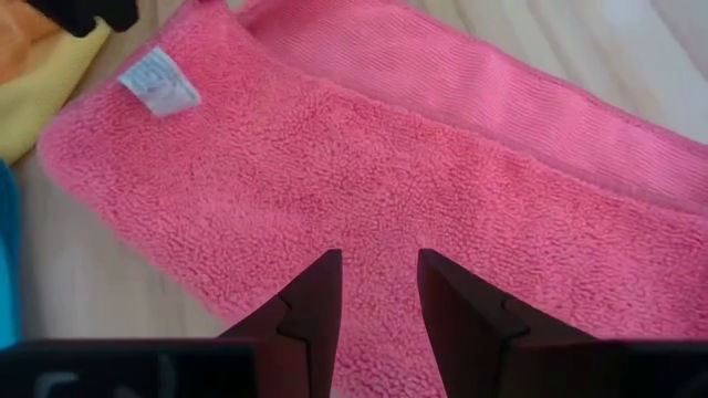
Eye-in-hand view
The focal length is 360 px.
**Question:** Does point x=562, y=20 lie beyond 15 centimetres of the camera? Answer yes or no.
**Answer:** Yes.

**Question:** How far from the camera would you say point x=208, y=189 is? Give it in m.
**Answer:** 0.162 metres.

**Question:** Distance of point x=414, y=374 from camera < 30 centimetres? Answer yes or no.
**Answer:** Yes.

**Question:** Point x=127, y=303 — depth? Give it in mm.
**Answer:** 157 millimetres.

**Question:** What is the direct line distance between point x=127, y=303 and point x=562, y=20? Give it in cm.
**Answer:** 25.3 centimetres.

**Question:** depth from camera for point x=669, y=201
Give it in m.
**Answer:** 0.153 metres.

